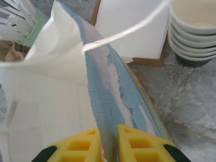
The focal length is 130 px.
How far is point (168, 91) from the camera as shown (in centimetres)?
30.6

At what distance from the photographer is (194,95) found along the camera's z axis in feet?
0.927

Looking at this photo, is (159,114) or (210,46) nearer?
(210,46)

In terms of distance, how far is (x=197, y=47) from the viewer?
6.83 inches

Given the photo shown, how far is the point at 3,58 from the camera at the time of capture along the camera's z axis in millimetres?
472

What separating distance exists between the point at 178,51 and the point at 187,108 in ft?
0.465

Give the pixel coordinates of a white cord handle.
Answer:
(128, 32)

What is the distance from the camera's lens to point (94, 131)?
0.081 metres

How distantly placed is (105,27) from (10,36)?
0.758 ft

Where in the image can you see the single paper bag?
(50,95)

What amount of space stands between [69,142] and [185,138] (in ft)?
0.948

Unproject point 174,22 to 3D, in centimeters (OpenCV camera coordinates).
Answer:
(7.8, -7.0, 15.6)

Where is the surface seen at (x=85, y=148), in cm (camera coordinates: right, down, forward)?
(-1.2, 3.7, 7.2)

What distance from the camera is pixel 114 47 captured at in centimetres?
34.3

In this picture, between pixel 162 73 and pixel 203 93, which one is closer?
pixel 203 93

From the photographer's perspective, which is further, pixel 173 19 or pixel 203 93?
pixel 203 93

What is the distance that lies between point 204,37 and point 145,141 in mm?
137

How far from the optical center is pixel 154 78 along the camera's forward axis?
0.326 meters

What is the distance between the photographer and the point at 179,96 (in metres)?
0.295
